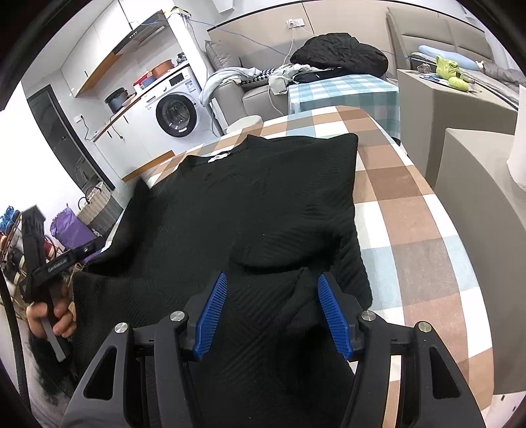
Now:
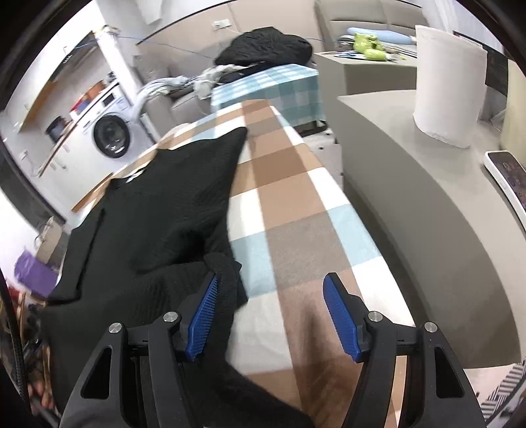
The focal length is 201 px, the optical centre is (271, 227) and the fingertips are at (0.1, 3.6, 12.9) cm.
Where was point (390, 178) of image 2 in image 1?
[487, 218]
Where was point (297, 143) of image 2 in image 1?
[408, 164]
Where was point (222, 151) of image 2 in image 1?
[339, 155]
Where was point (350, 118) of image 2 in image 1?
[459, 154]
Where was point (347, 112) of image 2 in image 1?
[458, 147]
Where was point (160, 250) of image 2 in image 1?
[276, 244]
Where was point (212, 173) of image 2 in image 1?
[335, 175]
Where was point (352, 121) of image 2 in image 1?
[461, 157]
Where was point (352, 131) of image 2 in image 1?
[457, 165]
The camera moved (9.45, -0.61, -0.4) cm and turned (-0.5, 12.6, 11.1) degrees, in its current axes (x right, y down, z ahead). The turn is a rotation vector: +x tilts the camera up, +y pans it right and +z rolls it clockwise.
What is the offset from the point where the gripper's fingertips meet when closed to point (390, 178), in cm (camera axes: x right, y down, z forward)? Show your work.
In image 1: (487, 218)
Lens distortion: too large to triangulate
Depth by eye ≈ 20.4 cm
Right of the camera ≈ 14.2 cm
Down from the camera ≈ -5.9 cm
Offset = (right, down, depth) - fingertips = (14.2, -5.9, 20.4) - (0.1, 3.6, 12.9) = (14.1, -9.5, 7.5) cm
Is that point where the fingertips would close? no
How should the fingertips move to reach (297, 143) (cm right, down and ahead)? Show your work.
In image 1: (408, 164)
Lens distortion: too large to triangulate
Depth by eye ≈ 30.1 cm
Right of the camera ≈ 4.2 cm
Down from the camera ≈ -13.5 cm
Offset = (right, down, depth) - fingertips = (4.2, -13.5, 30.1) - (0.1, 3.6, 12.9) = (4.1, -17.1, 17.2) cm
Is that point where the fingertips would close? no
